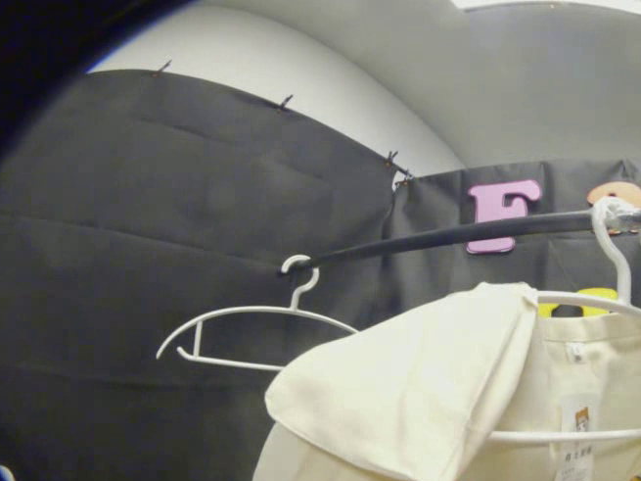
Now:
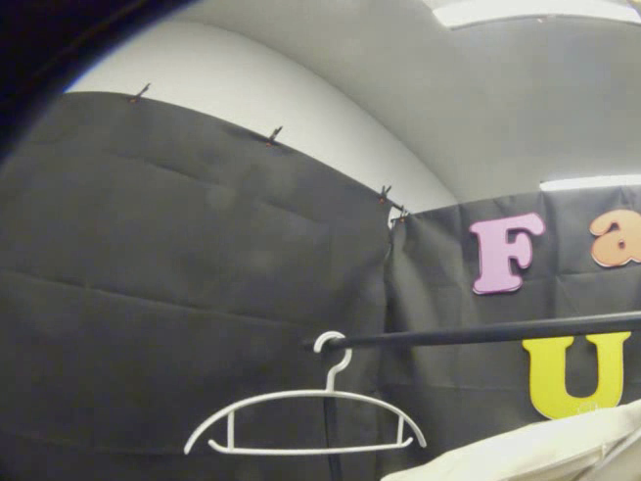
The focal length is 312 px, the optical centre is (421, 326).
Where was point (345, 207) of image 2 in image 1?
[350, 168]
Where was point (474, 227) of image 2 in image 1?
[472, 190]
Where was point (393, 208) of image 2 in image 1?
[398, 172]
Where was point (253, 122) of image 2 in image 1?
[267, 92]
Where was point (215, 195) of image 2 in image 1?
[225, 152]
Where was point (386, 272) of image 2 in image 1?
[384, 229]
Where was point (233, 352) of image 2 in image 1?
[227, 292]
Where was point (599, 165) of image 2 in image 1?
[614, 146]
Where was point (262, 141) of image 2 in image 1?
[274, 107]
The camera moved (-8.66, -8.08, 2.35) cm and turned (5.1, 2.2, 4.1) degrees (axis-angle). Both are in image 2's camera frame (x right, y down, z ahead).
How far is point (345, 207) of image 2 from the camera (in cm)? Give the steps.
Same point in image 1: (350, 168)
Lens distortion: too large to triangulate
Depth by eye: about 120.6 cm
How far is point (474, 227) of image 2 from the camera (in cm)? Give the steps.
Same point in image 1: (472, 190)
Lens distortion: too large to triangulate
Depth by eye: about 116.5 cm
